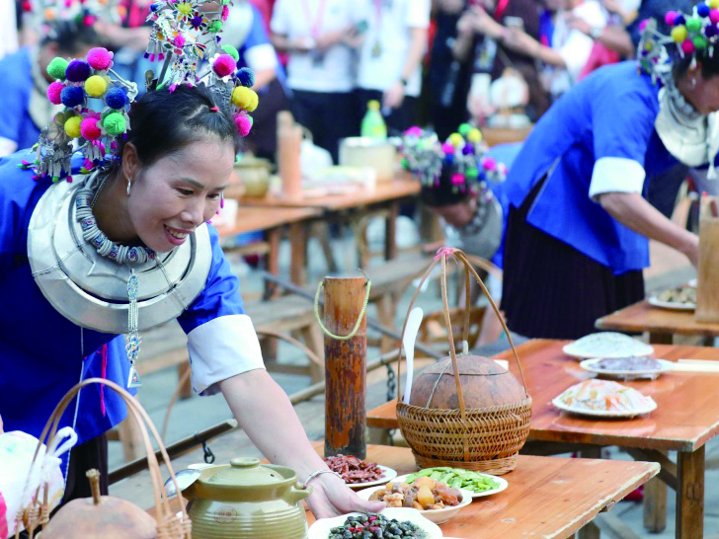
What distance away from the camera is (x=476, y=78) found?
25.5ft

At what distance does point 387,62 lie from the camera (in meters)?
7.91

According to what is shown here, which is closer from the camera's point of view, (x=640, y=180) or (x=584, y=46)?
(x=640, y=180)

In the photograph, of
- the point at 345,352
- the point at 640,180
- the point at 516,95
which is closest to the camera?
the point at 345,352

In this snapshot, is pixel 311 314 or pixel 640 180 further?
pixel 311 314

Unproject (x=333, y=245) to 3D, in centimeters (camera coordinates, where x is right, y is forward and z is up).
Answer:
(-15, 849, 14)

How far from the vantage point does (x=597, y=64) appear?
7.49 metres

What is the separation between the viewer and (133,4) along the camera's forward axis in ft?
22.1

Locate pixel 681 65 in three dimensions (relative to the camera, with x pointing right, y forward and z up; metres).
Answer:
(0.84, 3.80, 0.53)

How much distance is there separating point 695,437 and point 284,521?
3.20 ft

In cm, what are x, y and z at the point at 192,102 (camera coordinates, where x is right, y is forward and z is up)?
(-24, 203, 24)

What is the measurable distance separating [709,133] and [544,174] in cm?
45

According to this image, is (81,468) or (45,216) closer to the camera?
(45,216)

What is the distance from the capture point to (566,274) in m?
4.11

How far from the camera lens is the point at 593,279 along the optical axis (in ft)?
13.5

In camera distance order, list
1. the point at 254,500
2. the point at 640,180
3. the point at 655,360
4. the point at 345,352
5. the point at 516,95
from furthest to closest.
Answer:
the point at 516,95 → the point at 640,180 → the point at 655,360 → the point at 345,352 → the point at 254,500

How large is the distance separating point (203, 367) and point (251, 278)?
16.9 feet

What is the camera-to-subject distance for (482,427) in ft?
7.52

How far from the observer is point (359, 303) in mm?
2398

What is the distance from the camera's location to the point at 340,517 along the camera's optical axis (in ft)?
6.59

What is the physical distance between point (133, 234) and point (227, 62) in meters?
0.29

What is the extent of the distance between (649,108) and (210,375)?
195cm

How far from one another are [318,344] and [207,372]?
10.1 feet
